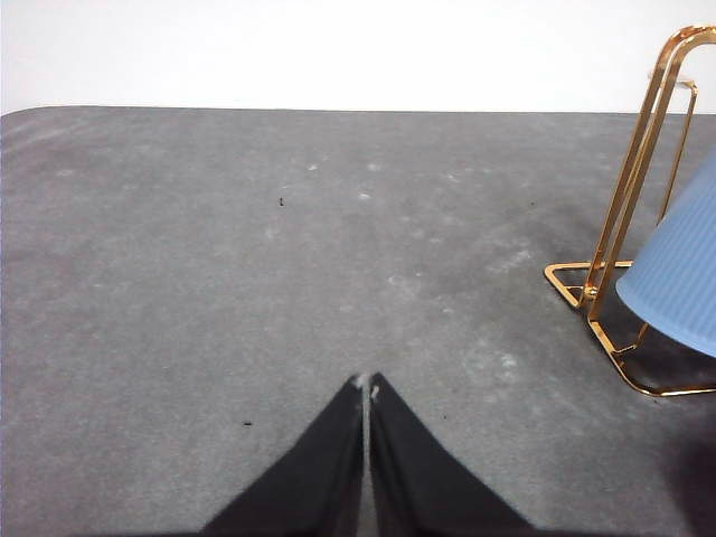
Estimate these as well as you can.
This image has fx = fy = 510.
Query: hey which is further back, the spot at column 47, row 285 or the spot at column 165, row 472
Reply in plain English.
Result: It's the spot at column 47, row 285.
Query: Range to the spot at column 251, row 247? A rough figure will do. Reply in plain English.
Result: Estimated at 40 cm.
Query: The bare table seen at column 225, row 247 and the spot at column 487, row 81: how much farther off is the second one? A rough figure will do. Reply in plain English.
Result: About 31 cm further away.
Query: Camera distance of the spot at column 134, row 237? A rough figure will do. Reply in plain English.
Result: It's 41 cm away.
